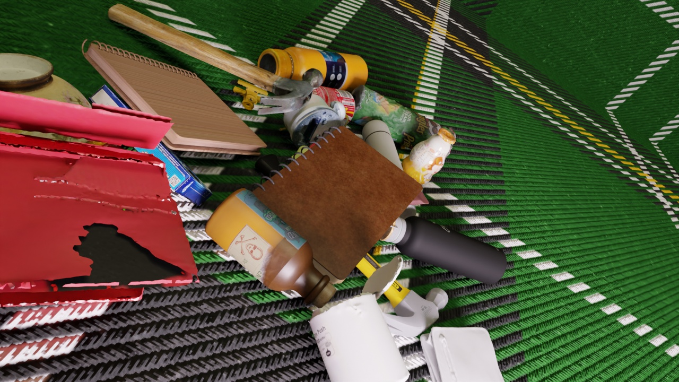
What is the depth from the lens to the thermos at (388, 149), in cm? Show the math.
Edges: (369, 121), (415, 215)
True span parallel to the image plane ≈ 17.7 cm
Span in pixels = sqrt((415 - 369)^2 + (215 - 121)^2) = 105 px
Focal length ≈ 490 px
Depth = focal length * true span / span in pixels = 490 * 17.7 / 105 = 82.6 cm
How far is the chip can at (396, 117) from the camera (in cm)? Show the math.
Edges: (352, 92), (436, 134)
True span parallel to the image plane ≈ 18.3 cm
Span in pixels = sqrt((436 - 352)^2 + (134 - 92)^2) = 94 px
Depth = focal length * true span / span in pixels = 490 * 18.3 / 94 = 95.4 cm
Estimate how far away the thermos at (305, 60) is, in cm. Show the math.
Edges: (260, 53), (368, 76)
True span parallel to the image plane ≈ 20.7 cm
Span in pixels = sqrt((368 - 260)^2 + (76 - 53)^2) = 110 px
Depth = focal length * true span / span in pixels = 490 * 20.7 / 110 = 92.2 cm
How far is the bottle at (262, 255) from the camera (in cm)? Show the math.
Edges: (219, 205), (328, 301)
True span parallel to the image plane ≈ 16.4 cm
Span in pixels = sqrt((328 - 219)^2 + (301 - 205)^2) = 145 px
Depth = focal length * true span / span in pixels = 490 * 16.4 / 145 = 55.4 cm
